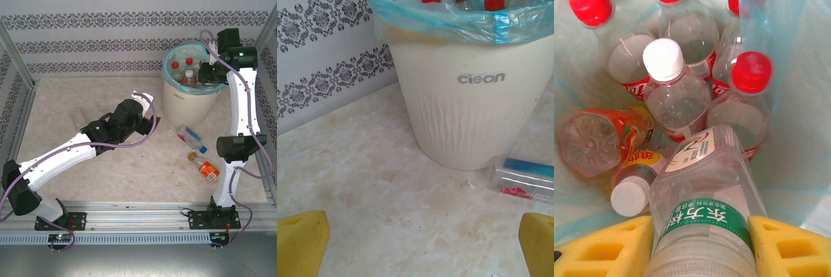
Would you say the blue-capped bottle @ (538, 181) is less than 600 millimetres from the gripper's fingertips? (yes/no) yes
